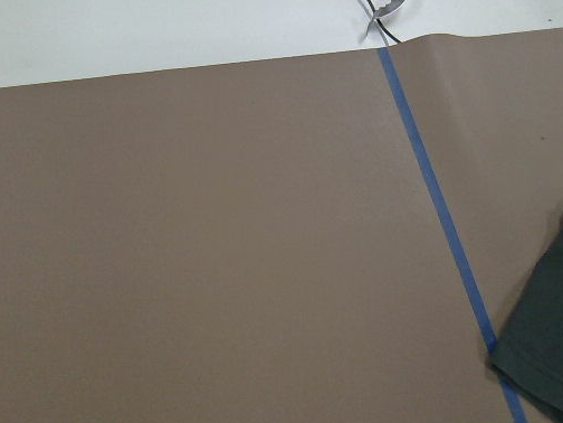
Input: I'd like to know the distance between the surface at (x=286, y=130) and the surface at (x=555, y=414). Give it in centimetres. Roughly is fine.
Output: 29 cm
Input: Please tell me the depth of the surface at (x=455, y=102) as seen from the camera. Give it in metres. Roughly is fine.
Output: 0.46 m
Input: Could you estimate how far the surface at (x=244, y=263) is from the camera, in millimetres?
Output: 381 mm
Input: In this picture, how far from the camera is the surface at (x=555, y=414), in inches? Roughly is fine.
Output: 14 in
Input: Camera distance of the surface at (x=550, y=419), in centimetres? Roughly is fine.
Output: 36 cm
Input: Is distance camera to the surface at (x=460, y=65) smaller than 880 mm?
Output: yes
